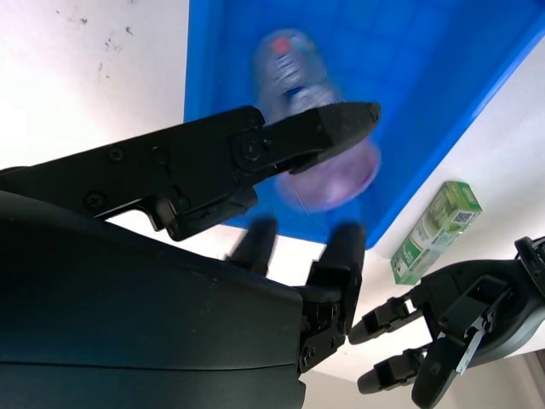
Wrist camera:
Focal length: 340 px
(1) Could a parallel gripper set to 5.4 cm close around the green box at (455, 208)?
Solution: Yes.
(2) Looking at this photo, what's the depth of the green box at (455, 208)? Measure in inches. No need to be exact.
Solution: Approx. 12 in.
